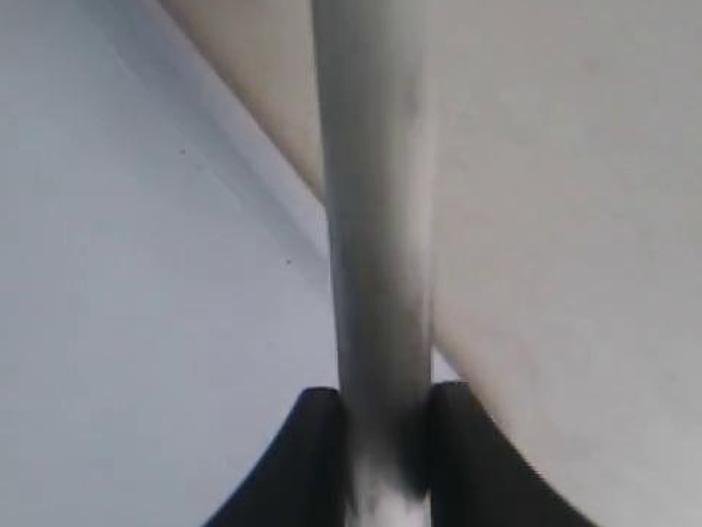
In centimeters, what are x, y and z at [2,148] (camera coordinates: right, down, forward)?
(-8.6, -2.9, 18.5)

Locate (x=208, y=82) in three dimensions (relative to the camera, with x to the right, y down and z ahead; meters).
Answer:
(-0.034, -0.043, 0.172)

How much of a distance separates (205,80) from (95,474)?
0.373 ft

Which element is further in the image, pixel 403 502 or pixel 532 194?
pixel 532 194

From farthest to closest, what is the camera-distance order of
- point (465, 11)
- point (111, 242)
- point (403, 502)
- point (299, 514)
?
1. point (111, 242)
2. point (465, 11)
3. point (403, 502)
4. point (299, 514)

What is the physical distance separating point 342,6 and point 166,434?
15.5 centimetres

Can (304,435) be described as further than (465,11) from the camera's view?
No

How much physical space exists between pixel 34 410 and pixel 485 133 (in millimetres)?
141

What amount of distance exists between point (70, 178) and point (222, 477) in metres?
0.090

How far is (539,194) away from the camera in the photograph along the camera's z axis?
0.584 ft

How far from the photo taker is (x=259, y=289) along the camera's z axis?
0.623 feet

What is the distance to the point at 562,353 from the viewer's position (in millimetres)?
189

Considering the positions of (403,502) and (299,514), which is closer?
(299,514)

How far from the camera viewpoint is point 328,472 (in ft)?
0.304

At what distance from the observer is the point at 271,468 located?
9.2 centimetres

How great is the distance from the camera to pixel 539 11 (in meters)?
0.166

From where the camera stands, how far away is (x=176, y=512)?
210 mm

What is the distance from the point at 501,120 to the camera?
0.570 feet

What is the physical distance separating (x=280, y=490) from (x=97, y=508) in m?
0.146

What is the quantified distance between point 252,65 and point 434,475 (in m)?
0.110

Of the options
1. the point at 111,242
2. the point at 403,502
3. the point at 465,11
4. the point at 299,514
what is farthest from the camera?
the point at 111,242

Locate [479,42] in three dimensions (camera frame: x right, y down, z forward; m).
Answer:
(0.030, -0.052, 0.169)

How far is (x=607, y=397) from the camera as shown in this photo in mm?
192
